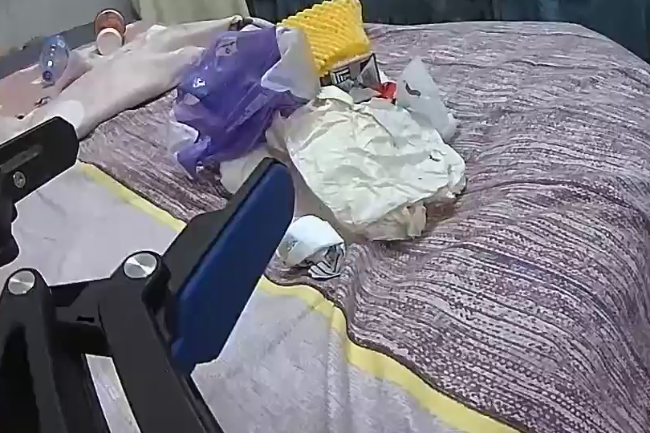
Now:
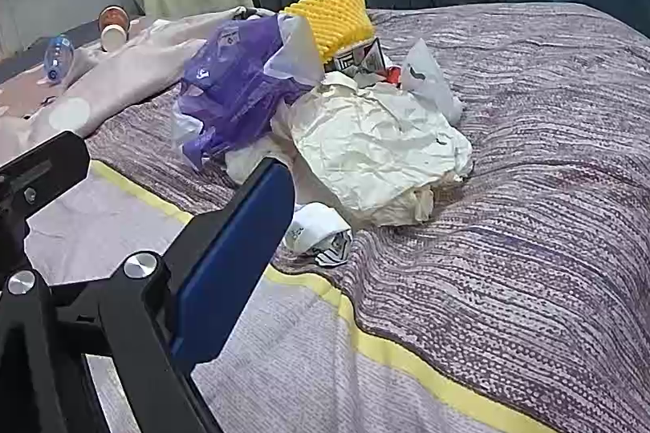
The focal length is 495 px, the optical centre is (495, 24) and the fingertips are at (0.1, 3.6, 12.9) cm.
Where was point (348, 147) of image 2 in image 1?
[343, 161]
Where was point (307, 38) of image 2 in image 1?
[305, 52]
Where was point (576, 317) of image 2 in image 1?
[565, 335]
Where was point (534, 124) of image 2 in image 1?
[527, 143]
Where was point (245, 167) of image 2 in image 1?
[239, 176]
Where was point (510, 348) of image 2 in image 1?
[500, 363]
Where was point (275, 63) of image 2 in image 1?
[272, 76]
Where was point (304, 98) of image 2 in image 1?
[300, 111]
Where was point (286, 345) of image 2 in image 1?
[278, 355]
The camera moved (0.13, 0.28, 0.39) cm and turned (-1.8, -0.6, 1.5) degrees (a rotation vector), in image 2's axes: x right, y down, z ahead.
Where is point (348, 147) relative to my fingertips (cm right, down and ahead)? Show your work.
Match in image 1: (343, 161)
Lens distortion: small
With the camera's turn undone = (343, 161) rotated by (1.8, 0.6, -1.5) degrees = (353, 148)
Shift in x = 353 − 348 = 5 px, too small to triangulate
Depth ≈ 29.1 cm
Right of the camera ≈ -9.1 cm
Down from the camera ≈ 7.6 cm
Offset = (right, down, depth) − fingertips = (-9.1, 7.6, 29.1) − (0.1, 3.6, 12.9) = (-9.2, 4.0, 16.2) cm
Between the fingers? no
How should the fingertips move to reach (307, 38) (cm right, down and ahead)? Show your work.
Match in image 1: (305, 52)
Lens distortion: small
With the camera's turn undone = (305, 52) rotated by (1.8, 0.6, -1.5) degrees = (312, 41)
Shift in x = 312 − 307 = 5 px, too small to triangulate
Depth ≈ 33.9 cm
Right of the camera ≈ -13.5 cm
Down from the camera ≈ 1.0 cm
Offset = (right, down, depth) − fingertips = (-13.5, 1.0, 33.9) − (0.1, 3.6, 12.9) = (-13.6, -2.6, 21.0) cm
Between the fingers? no
